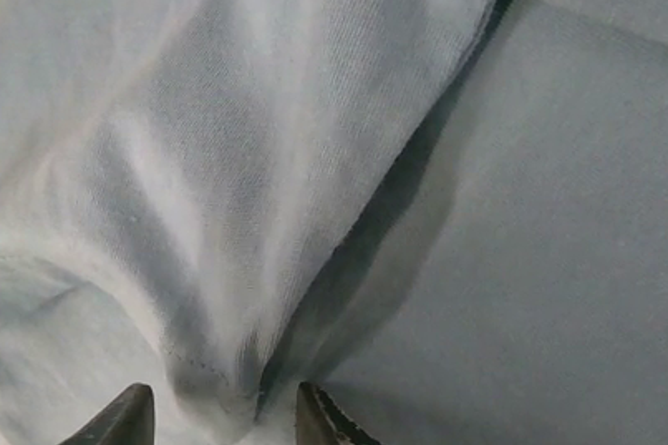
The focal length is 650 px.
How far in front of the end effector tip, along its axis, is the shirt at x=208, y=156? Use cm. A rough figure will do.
Roughly 3 cm
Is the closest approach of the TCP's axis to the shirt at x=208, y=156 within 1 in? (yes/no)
No
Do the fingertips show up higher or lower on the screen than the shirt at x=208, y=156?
Lower
